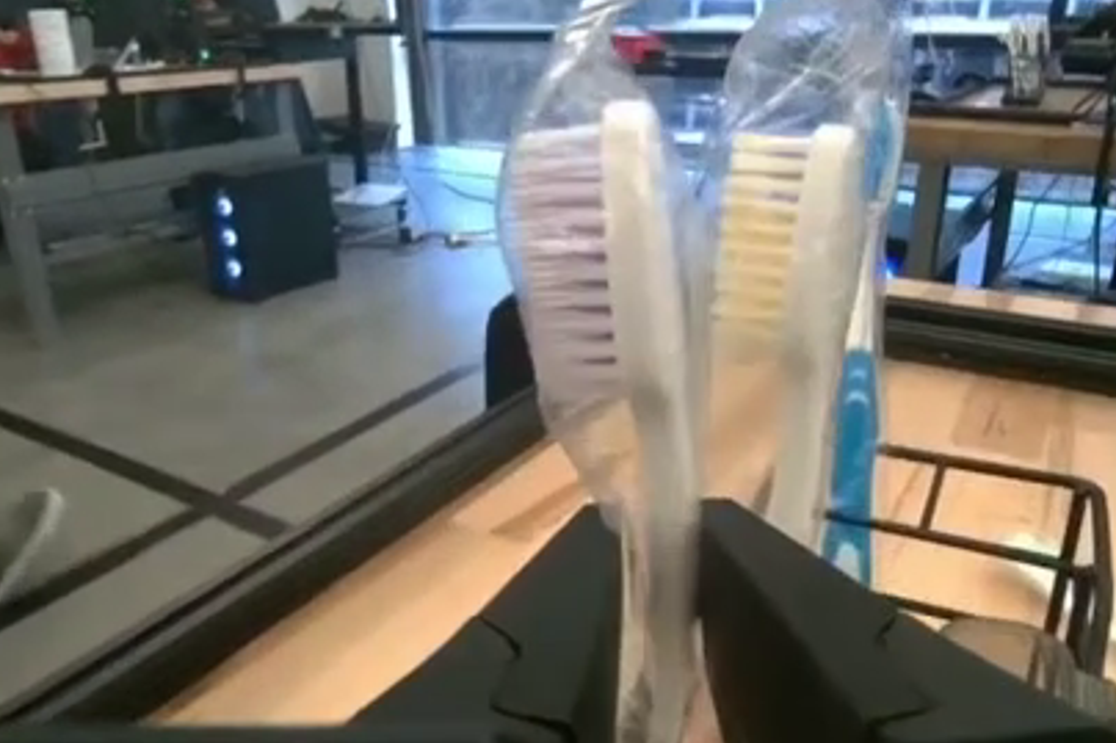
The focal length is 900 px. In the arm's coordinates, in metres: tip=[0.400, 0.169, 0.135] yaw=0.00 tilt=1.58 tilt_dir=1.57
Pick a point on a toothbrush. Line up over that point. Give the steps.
Toothbrush: at (592, 236)
Where the gripper would land: (665, 526)
Gap right in the image: about -0.010 m
Gap up in the image: about -0.004 m
Image right, in the arm's axes = (cos(yaw), sin(yaw)) = (cos(0.00), sin(0.00)) = (1.000, 0.000)
Image up, in the arm's axes = (-sin(yaw), cos(yaw)) = (0.000, 1.000)
Move = gap right * image right + gap up * image up = -0.010 * (1.000, 0.000) + (-0.004) * (0.000, 1.000) = (-0.010, -0.004) m
Target = tip + move = (0.400, 0.169) + (-0.010, -0.004) = (0.390, 0.165) m
Distance to move = sqrt((-0.010)^2 + (-0.004)^2) = 0.011 m
Lined up already (within 0.02 m)? 0.011 < 0.02, so yes
